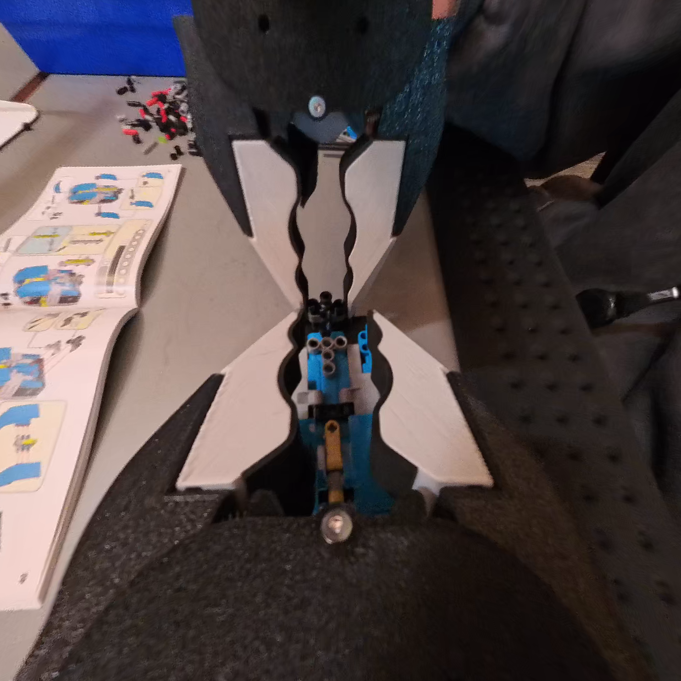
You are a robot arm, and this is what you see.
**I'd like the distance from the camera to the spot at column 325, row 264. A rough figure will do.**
26 cm

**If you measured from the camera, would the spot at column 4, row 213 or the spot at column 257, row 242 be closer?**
The spot at column 257, row 242

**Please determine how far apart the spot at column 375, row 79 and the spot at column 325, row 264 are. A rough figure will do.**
17 cm

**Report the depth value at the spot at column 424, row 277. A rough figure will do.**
25 cm

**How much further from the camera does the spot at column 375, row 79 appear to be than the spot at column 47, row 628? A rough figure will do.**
5 cm

